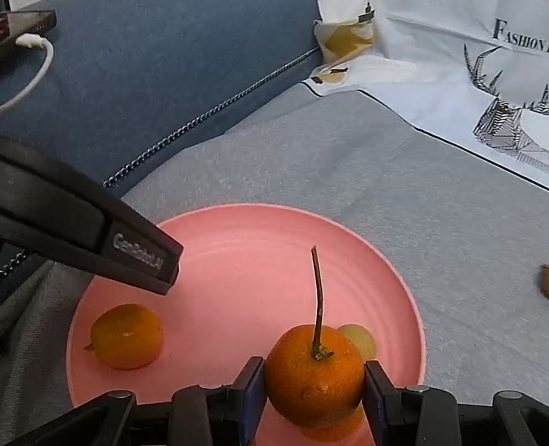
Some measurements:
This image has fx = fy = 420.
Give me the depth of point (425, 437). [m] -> Close to 0.068 m.
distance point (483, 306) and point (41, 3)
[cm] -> Looks like 44.6 cm.
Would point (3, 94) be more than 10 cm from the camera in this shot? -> yes
